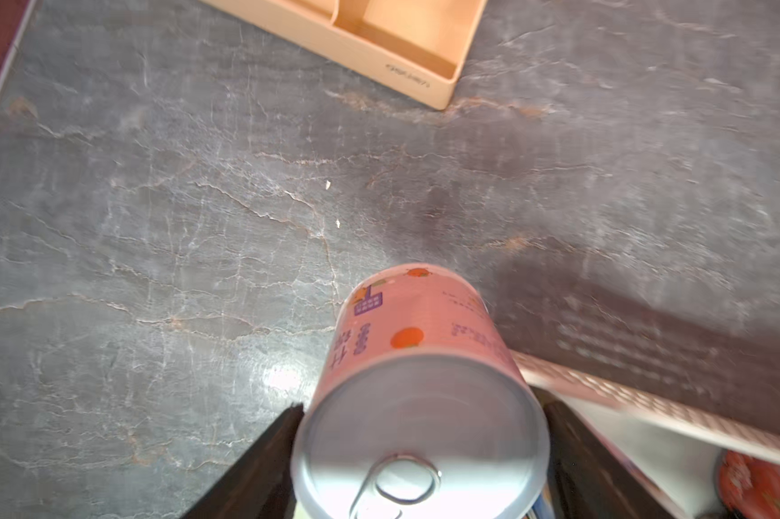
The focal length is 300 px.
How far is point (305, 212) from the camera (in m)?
0.235
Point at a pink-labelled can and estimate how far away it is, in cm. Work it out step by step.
Position in the image: (421, 439)
Endpoints: (315, 391), (530, 391)
Size in pixels = 530 − 315 = 215 px
True size ≈ 5.6 cm
Depth = focal length × true size ÷ size in pixels = 300 × 5.6 ÷ 215 = 7.8 cm
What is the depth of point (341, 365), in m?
0.084
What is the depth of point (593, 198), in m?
0.251
